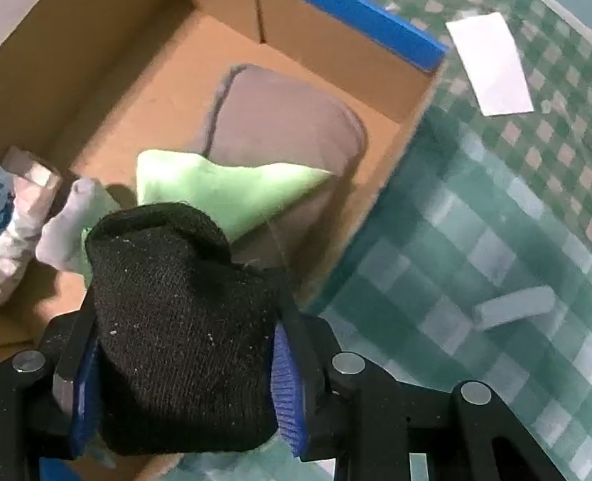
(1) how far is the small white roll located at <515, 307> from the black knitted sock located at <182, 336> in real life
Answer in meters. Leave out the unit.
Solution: 0.274
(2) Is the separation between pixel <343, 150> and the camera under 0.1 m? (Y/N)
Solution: N
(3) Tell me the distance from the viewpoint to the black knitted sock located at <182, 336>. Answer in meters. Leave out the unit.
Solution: 0.090
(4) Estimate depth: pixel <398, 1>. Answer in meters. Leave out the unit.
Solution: 0.683
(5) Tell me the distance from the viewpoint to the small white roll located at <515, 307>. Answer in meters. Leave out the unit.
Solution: 0.289
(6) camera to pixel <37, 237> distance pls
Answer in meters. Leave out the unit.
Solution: 0.268
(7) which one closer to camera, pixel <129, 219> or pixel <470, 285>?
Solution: pixel <129, 219>
